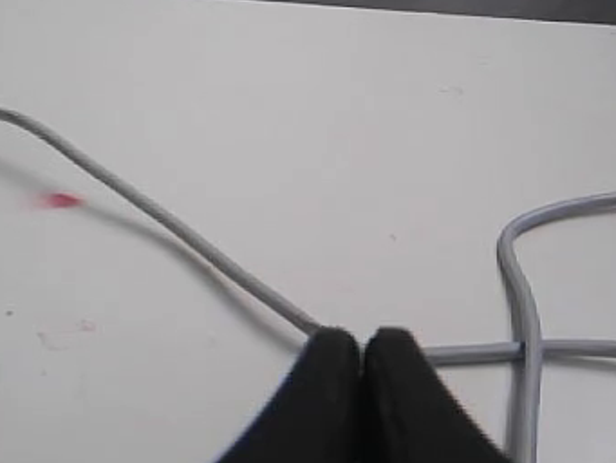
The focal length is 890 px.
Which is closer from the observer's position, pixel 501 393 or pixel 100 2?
pixel 501 393

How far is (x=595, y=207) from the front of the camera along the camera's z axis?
0.455 m

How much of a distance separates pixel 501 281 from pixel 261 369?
0.121 meters

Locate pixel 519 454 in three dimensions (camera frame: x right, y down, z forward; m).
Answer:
(0.077, 0.081, 0.325)

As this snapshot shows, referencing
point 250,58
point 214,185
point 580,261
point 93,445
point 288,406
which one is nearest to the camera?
point 288,406

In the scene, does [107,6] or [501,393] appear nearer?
[501,393]

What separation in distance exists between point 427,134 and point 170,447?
0.840 feet

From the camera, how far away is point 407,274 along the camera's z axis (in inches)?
16.17

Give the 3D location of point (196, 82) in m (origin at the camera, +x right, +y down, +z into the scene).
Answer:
(-0.070, -0.094, 0.561)

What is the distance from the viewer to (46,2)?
2.159 ft

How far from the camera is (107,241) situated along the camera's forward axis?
428mm

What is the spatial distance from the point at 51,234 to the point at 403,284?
169mm

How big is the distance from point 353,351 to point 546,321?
0.294 meters

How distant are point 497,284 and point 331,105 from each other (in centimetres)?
18.3

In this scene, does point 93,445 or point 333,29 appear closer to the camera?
point 93,445

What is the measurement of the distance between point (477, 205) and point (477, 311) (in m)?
0.083

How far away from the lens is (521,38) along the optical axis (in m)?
0.625

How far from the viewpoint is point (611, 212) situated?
45.2 centimetres

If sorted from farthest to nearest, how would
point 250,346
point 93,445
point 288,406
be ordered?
point 250,346, point 93,445, point 288,406

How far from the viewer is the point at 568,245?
429mm

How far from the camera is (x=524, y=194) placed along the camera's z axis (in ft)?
1.526

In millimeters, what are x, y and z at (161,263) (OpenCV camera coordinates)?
(-67, 14, 415)

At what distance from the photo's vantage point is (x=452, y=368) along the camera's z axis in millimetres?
364
